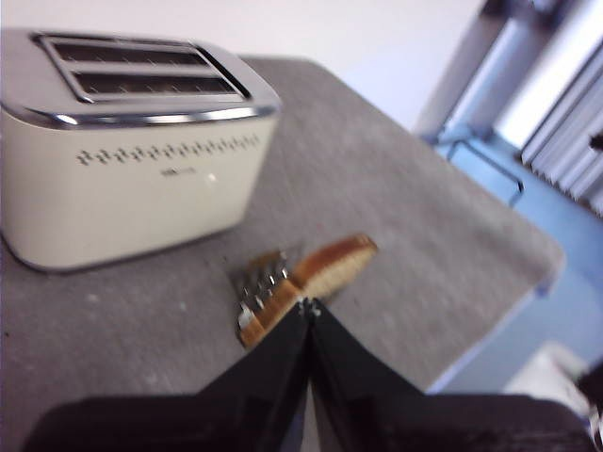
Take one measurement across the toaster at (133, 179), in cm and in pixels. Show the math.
Real size ≈ 21.9 cm
Edge pixels: (129, 256), (143, 38)
Size in the image = √((143 − 129)² + (256 − 38)²) = 218 px
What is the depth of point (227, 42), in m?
0.950
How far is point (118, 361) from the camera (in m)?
0.367
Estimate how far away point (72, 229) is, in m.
0.365
